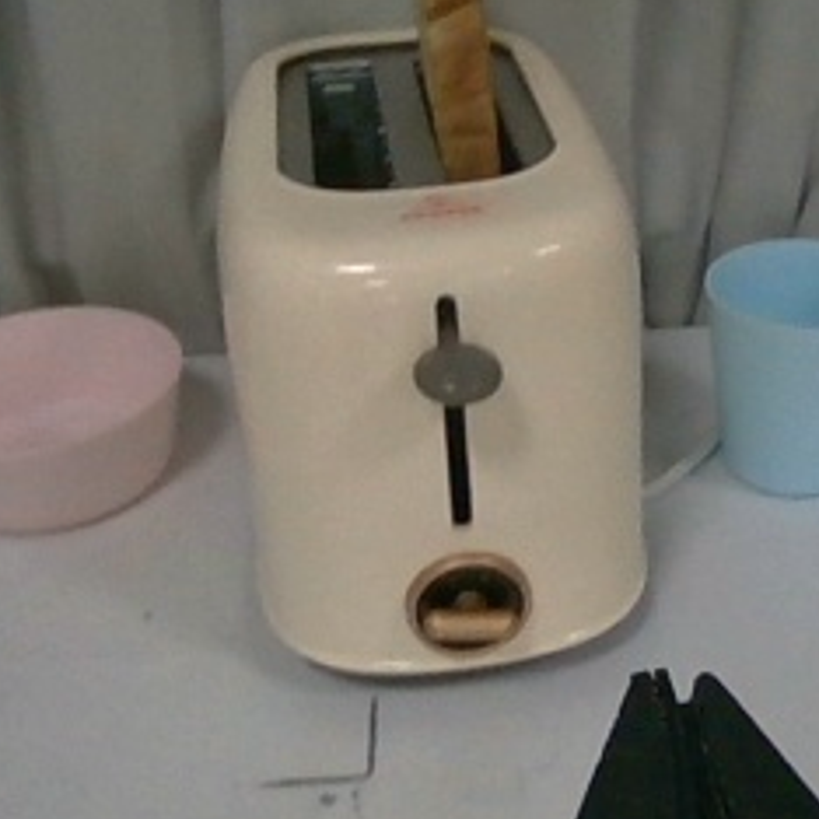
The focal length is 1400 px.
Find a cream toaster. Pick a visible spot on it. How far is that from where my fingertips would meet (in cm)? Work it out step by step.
Where the fingertips would meet: at (614, 701), depth ≈ 10.0 cm
Cream toaster: at (439, 337), depth ≈ 39.4 cm
Ahead = object depth - fingertip depth = 39.4 - 10.0 = 29.4 cm
Right of the fingertips ≈ -2.7 cm
Down from the fingertips ≈ -3.7 cm
Distance = √(ahead² + right² + down²) = √(29.4² + (-2.7)² + (-3.7)²) = 29.8 cm
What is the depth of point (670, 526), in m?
0.549
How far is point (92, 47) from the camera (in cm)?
55.6
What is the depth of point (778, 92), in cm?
59.4
